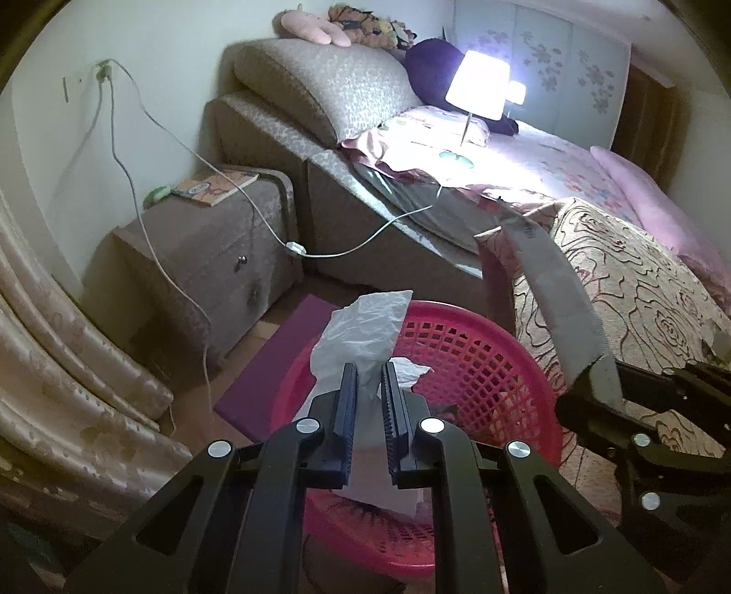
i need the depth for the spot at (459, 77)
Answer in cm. 52.0 cm
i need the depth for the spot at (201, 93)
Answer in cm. 60.3 cm
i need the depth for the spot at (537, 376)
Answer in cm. 18.8 cm
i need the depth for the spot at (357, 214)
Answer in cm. 74.5 cm
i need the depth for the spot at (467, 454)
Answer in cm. 6.4 cm
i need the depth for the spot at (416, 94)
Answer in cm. 110.5 cm
